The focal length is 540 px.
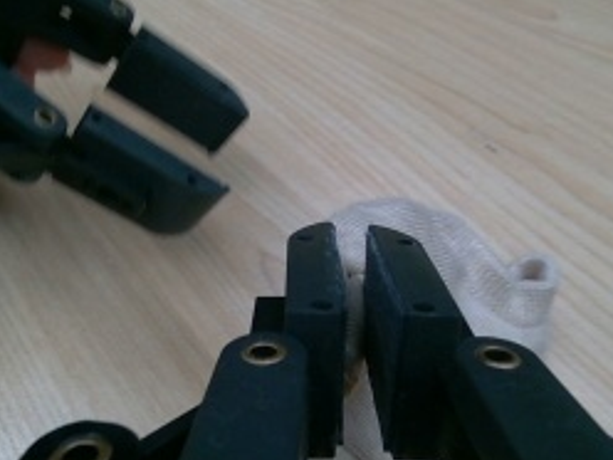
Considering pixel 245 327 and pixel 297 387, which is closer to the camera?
pixel 297 387

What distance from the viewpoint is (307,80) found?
25.7cm

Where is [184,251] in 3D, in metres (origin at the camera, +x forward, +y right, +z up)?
(0.190, -0.043, -0.008)

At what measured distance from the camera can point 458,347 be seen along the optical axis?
73 millimetres

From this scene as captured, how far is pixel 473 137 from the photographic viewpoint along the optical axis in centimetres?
23.0

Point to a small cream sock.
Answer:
(480, 278)

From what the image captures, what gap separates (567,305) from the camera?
176 mm

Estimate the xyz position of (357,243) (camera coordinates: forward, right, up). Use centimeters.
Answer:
(11.3, 1.1, -0.3)

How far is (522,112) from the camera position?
24.2 centimetres

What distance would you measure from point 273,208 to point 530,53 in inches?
6.48

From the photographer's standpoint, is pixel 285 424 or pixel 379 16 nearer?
pixel 285 424

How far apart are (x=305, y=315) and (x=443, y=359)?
21mm

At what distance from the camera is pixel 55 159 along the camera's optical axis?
0.443ft

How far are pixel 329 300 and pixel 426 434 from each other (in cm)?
2.5

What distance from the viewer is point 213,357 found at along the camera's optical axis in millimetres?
163

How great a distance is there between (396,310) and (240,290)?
107 millimetres

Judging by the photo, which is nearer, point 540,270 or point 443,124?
point 540,270

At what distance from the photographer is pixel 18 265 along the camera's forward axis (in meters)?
0.18
